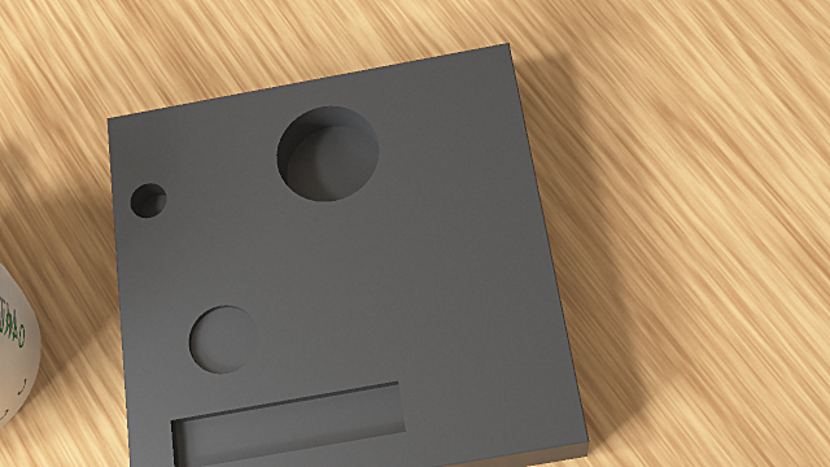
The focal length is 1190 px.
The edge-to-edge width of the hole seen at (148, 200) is 1.4 centimetres.
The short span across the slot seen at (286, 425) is 1.7 centimetres.
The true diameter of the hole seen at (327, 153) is 3.7 centimetres.
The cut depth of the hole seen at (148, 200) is 1.2 centimetres.
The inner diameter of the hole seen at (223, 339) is 2.4 centimetres.
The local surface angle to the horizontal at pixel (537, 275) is 0 deg.
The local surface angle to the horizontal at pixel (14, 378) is 82 deg.
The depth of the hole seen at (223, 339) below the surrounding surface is 0.3 centimetres.
